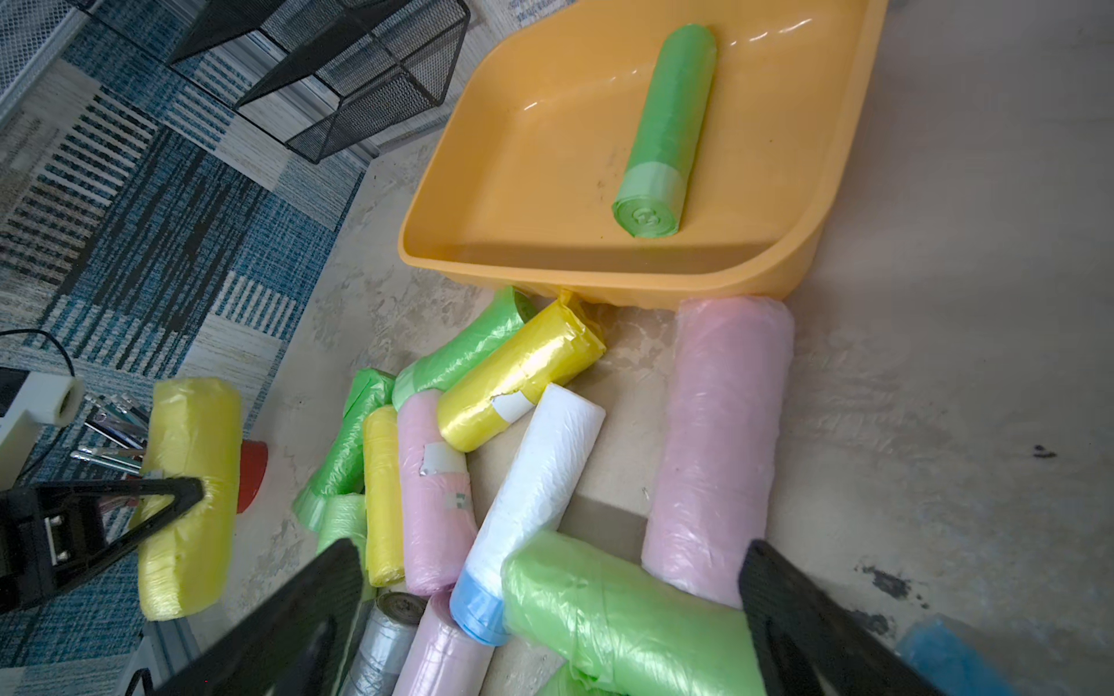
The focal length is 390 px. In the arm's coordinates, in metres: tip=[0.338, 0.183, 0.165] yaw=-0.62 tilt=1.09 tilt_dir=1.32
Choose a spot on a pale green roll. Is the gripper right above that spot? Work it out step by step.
Pale green roll: at (626, 609)
Spot straight below the gripper: (691, 574)
Gap right in the picture ≈ -0.030 m
Gap up in the picture ≈ -0.013 m
Picture right, in the arm's axes = (cos(yaw), sin(yaw)) = (cos(-0.62), sin(-0.62)) = (0.814, -0.581)
Picture up, in the arm's axes = (-sin(yaw), cos(yaw)) = (0.581, 0.814)
Move = gap right × picture right + gap up × picture up = -0.030 × (0.814, -0.581) + (-0.013) × (0.581, 0.814) = (-0.032, 0.007) m
New position = tip + move = (0.338, 0.183) + (-0.032, 0.007) = (0.306, 0.190) m
Length of the move = √((-0.032)² + 0.007²) = 0.033 m
Lined up (within 0.02 m)? 0.033 ≥ 0.02, so no
